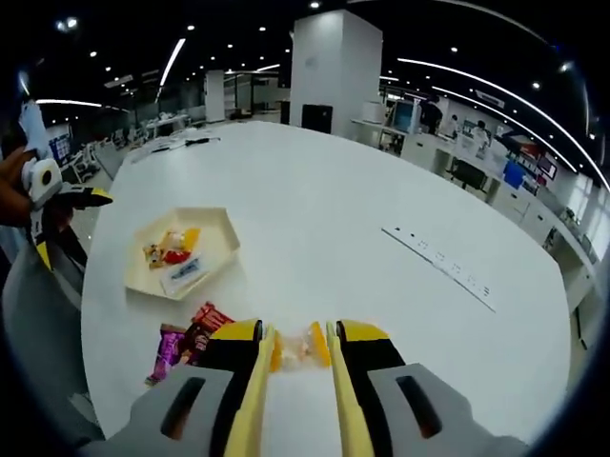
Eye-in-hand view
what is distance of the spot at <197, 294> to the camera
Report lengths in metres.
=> 0.24 metres.
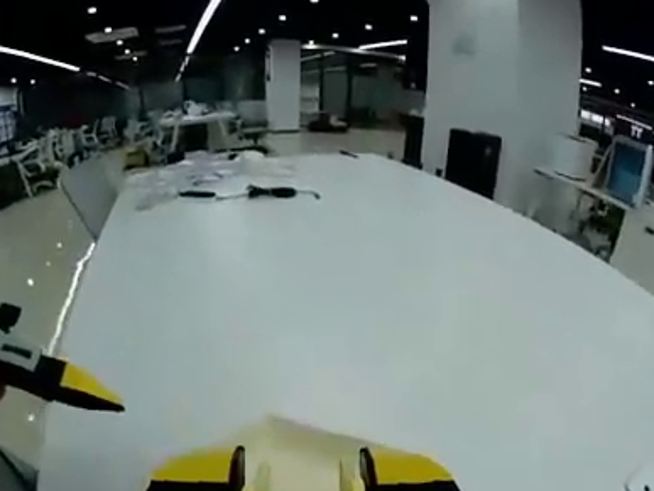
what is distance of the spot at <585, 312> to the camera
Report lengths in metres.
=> 0.54 metres.
